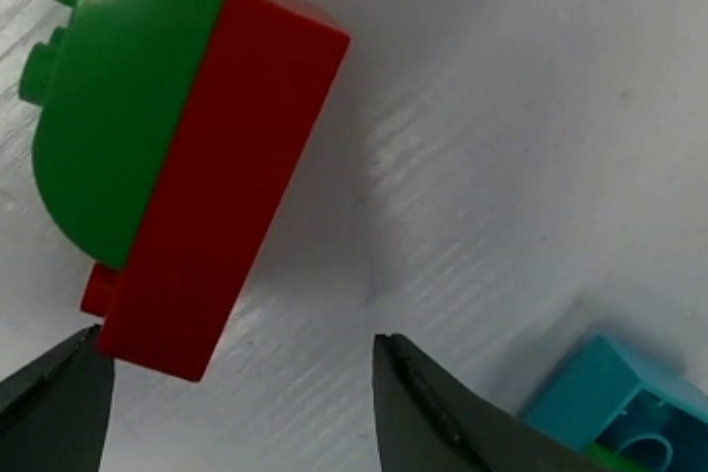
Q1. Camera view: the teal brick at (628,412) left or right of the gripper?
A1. Right

